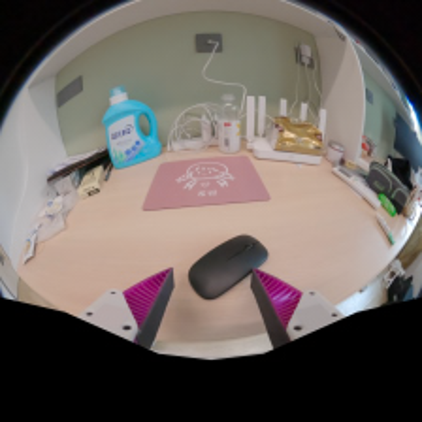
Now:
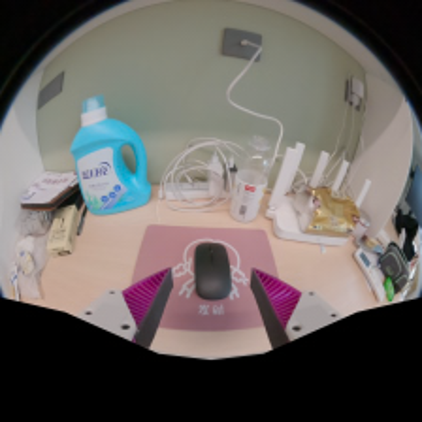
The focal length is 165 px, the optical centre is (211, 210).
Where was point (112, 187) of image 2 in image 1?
[133, 142]
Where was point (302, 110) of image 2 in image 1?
[261, 76]
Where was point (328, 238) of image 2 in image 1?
[300, 155]
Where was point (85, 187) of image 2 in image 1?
[113, 145]
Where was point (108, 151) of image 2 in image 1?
[130, 118]
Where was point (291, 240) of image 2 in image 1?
[269, 160]
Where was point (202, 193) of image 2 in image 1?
[198, 141]
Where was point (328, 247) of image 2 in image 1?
[304, 165]
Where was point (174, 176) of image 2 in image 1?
[177, 136]
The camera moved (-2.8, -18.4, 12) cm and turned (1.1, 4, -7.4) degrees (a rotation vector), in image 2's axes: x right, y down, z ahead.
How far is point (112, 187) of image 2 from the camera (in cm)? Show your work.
Match in image 1: (133, 142)
Lens distortion: too large to triangulate
Depth ≈ 31.1 cm
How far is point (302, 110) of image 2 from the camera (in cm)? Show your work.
Match in image 1: (261, 76)
Lens distortion: too large to triangulate
Depth ≈ 31.6 cm
